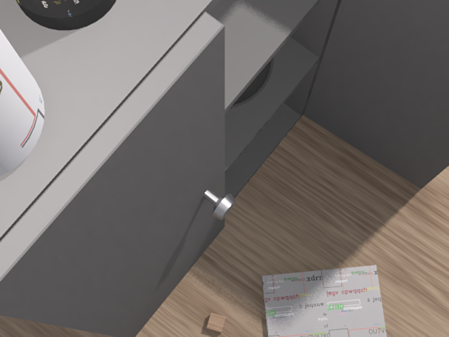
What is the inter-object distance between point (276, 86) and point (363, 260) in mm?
308

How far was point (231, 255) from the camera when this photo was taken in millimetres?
984

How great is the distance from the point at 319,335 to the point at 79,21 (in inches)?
26.26

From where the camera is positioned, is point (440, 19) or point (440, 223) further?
point (440, 223)

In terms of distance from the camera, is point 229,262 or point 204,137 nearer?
point 204,137

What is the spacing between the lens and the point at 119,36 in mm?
387

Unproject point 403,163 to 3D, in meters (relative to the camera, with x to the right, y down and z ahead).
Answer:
(0.244, -0.007, 0.963)

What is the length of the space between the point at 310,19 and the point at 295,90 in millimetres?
203

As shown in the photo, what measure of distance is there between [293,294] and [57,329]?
1.066 ft

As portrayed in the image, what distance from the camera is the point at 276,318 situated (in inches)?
37.20

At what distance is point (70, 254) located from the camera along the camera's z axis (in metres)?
0.428

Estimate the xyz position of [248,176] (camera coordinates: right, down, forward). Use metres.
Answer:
(0.034, 0.011, 1.002)

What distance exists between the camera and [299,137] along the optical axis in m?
1.029

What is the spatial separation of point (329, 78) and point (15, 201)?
576mm

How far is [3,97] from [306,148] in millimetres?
748

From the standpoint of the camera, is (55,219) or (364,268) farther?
(364,268)

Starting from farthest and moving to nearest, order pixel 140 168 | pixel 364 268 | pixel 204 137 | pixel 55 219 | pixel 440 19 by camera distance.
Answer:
pixel 364 268
pixel 440 19
pixel 204 137
pixel 140 168
pixel 55 219

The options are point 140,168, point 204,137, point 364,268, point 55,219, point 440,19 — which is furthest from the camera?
point 364,268

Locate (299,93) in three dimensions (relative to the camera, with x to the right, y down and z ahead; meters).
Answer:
(0.103, -0.103, 0.958)

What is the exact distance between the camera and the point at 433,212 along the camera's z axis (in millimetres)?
1000

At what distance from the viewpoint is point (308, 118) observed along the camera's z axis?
103.3 centimetres

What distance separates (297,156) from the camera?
1021mm

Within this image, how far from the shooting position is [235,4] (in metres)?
0.619
